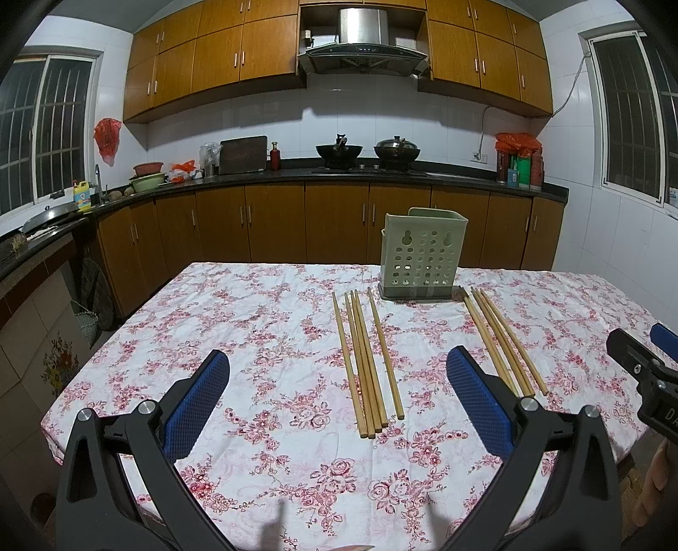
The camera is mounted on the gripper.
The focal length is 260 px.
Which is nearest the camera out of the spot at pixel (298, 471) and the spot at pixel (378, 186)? the spot at pixel (298, 471)
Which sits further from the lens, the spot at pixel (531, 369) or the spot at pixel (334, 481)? the spot at pixel (531, 369)
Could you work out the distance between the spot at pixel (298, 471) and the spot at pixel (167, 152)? 2629 mm
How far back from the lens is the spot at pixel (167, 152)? 1848 mm
